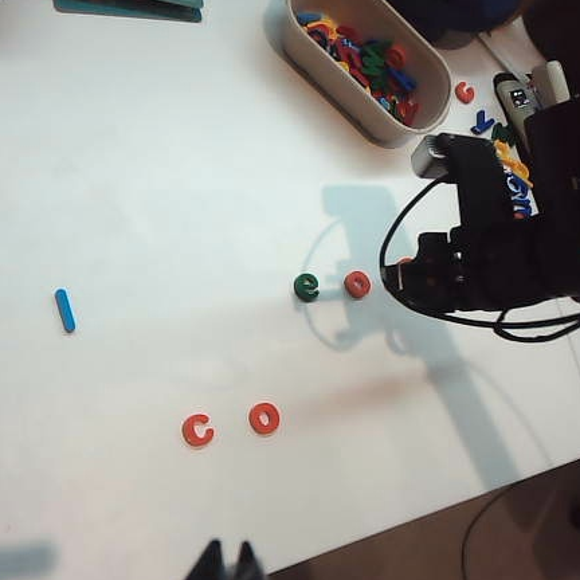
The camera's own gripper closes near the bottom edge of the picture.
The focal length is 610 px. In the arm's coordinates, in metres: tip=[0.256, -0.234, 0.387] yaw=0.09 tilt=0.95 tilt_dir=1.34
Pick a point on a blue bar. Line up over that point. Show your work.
Blue bar: pixel (63, 304)
Going straight down, the gripper lands at: (46, 556)
Gap right in the picture: about -0.016 m, ignoring height (the point only appears right of the landing spot because of the viewpoint)
Gap up in the picture: about 0.168 m
Picture right, in the arm's axes = (cos(yaw), sin(yaw)) = (cos(0.09), sin(0.09)) = (0.996, 0.090)
Picture up, in the arm's axes = (-sin(yaw), cos(yaw)) = (-0.090, 0.996)
Move = gap right * picture right + gap up * picture up = -0.016 * (0.996, 0.090) + 0.168 * (-0.090, 0.996) = (-0.031, 0.166) m
Goal = tip + move = (0.256, -0.234) + (-0.031, 0.166) = (0.225, -0.068) m
Length of the move = sqrt((-0.031)^2 + 0.166^2) = 0.169 m
Lined up before moving (within 0.02 m)? 0.169 >= 0.02, so no
